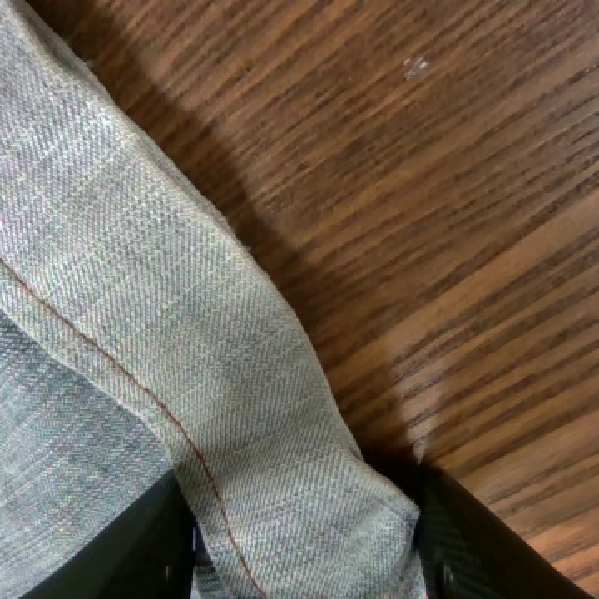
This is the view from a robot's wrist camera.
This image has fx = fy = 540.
Query: To get my fingers lined up with the pale denim at pixel column 125, row 330, which way and how far do I move sideways?
Result: 0.027 m to the left
